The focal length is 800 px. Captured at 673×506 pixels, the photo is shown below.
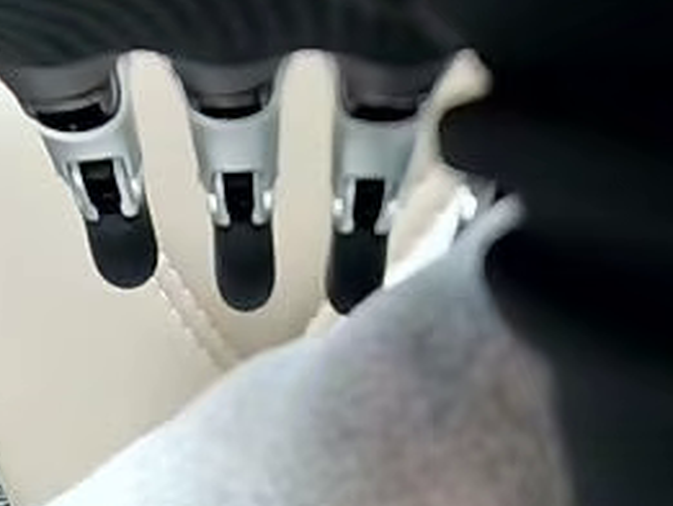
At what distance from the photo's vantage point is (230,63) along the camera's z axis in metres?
0.10

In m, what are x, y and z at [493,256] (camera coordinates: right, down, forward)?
(0.011, 0.000, 0.060)

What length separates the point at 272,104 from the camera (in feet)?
0.48

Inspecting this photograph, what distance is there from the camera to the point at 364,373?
114 mm

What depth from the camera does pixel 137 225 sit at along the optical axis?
0.578ft

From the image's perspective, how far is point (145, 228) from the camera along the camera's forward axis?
0.589 feet

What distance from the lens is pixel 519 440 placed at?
0.11 m

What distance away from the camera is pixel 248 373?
4.88 inches

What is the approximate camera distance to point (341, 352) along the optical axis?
11.8 centimetres

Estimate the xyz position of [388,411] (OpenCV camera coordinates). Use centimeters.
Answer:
(0.7, 2.2, 11.0)

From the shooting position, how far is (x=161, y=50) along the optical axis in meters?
0.10

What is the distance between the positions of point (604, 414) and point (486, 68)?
2.6 cm

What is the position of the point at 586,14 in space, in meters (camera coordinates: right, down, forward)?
(0.015, -0.014, 0.052)

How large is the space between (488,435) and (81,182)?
3.76 inches

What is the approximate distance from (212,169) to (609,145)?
0.406 feet
